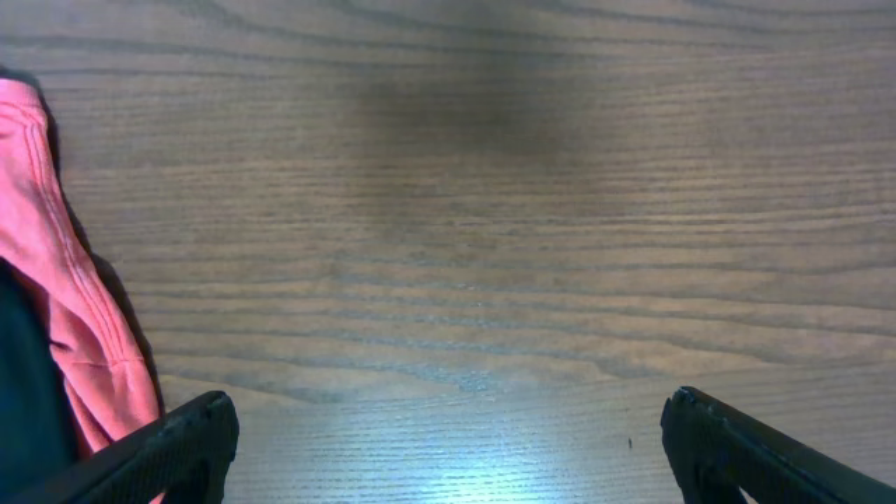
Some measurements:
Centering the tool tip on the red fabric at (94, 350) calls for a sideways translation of 19.2 centimetres to the left.
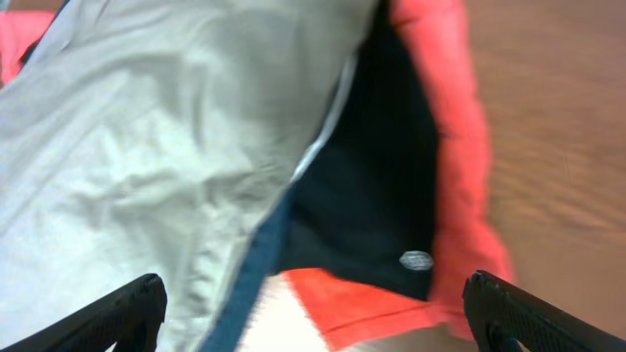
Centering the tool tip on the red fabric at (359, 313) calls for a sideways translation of 4.0 centimetres to the right.
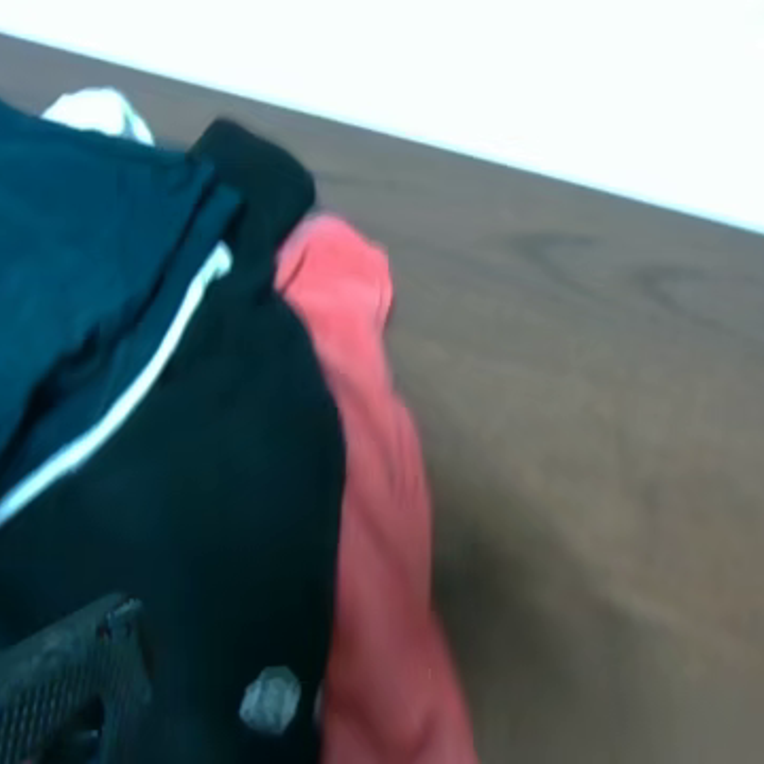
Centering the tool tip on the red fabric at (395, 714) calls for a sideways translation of 2.9 centimetres to the left.
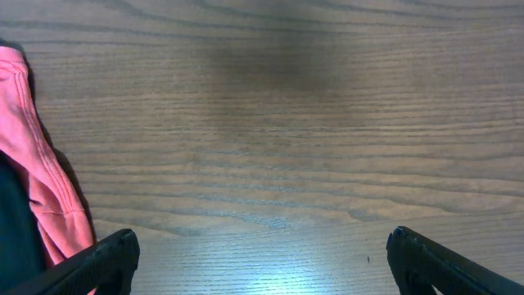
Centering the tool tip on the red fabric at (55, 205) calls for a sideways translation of 19.2 centimetres to the left.
